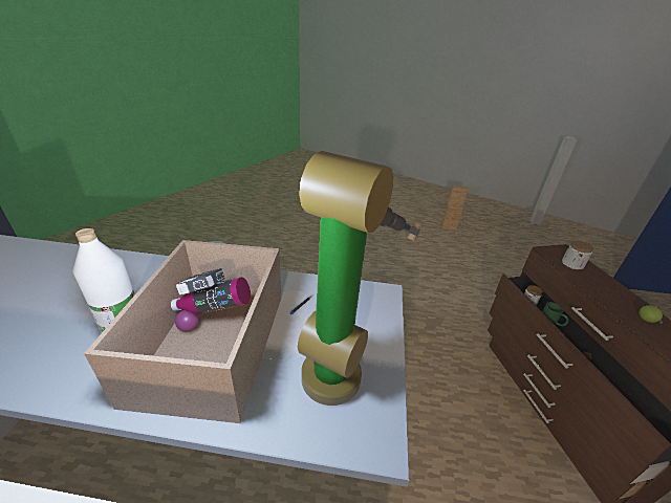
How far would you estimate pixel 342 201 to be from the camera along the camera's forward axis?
48.6cm

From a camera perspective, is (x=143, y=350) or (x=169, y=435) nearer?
(x=169, y=435)

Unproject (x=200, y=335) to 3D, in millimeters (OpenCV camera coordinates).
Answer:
(-338, 212, 859)

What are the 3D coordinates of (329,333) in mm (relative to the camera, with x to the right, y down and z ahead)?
(-11, 155, 644)

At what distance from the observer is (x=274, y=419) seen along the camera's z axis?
2.272 feet

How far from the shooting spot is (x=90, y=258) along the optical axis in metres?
0.669

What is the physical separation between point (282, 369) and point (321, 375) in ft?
0.389

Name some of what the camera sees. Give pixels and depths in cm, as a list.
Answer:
- bottle (215, 297): 79.8 cm
- ball (187, 321): 83.6 cm
- box (200, 281): 77.0 cm

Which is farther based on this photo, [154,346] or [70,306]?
[70,306]

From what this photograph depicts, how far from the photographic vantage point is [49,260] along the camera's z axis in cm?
108.8

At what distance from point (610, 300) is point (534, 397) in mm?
629

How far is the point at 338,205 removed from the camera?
1.613ft

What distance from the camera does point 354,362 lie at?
27.27 inches

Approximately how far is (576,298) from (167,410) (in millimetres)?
1494

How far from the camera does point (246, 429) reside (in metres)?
0.674

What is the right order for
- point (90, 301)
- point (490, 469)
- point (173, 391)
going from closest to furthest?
point (173, 391) < point (90, 301) < point (490, 469)

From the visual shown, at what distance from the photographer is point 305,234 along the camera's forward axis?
293.0 cm

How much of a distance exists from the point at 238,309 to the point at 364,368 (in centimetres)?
37.9
